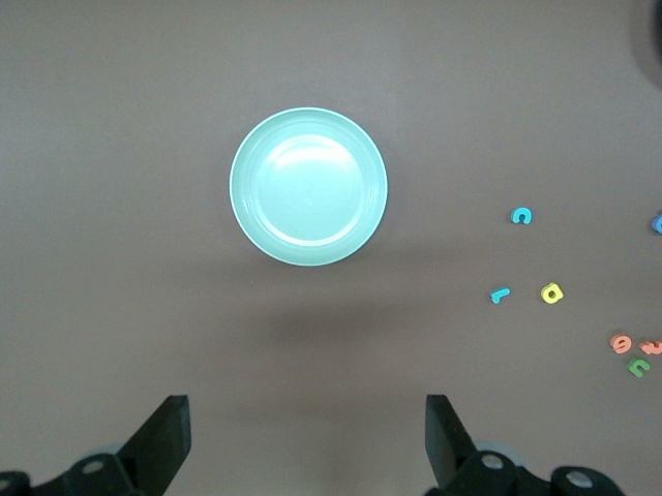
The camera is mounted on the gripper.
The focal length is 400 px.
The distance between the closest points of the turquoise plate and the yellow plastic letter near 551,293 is 0.251 m.
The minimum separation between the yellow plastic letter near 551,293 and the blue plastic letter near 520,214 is 0.091 m.
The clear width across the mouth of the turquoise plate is 0.185 m.
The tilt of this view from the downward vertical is 10 deg.
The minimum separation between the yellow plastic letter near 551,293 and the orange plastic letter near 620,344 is 0.102 m.
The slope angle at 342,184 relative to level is 2 deg.
